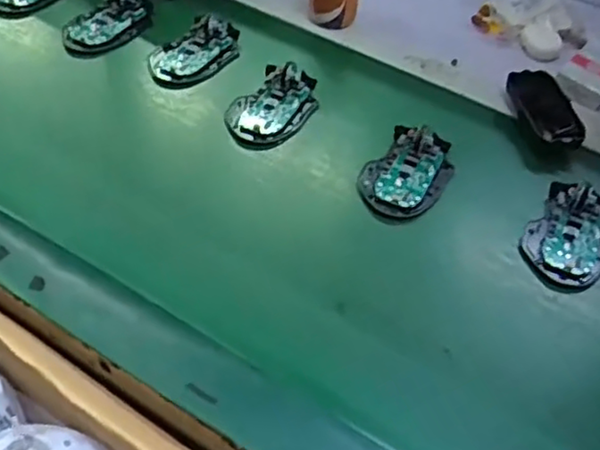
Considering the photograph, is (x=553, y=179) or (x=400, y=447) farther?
(x=553, y=179)

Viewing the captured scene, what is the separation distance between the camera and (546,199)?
2.056 ft

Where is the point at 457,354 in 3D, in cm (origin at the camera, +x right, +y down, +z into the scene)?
(12.2, 10.1, 52.4)

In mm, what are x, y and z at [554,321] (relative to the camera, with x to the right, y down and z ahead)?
(212, 81, 559)

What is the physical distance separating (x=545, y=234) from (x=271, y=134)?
0.902 feet

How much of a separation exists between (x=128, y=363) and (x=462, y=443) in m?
0.25

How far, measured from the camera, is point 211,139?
67.5 centimetres

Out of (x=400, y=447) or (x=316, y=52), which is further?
(x=316, y=52)

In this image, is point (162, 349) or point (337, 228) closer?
point (162, 349)

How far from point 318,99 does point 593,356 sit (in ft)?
1.22

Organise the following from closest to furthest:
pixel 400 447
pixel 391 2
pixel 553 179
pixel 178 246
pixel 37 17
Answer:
pixel 400 447
pixel 178 246
pixel 553 179
pixel 37 17
pixel 391 2

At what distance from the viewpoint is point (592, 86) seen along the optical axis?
0.74 meters

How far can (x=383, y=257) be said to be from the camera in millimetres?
584

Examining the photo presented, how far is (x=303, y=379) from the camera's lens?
0.49 meters

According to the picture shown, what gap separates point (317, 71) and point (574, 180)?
0.29 metres

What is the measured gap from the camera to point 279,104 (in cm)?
69.4

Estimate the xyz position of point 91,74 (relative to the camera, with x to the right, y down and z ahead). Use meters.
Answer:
(-0.218, -0.158, 0.725)

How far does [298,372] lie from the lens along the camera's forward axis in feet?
1.61

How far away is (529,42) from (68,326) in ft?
2.06

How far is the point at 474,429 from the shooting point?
1.621ft

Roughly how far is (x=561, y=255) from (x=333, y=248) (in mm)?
195

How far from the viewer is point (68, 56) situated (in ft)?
2.44

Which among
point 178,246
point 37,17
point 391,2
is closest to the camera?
point 178,246
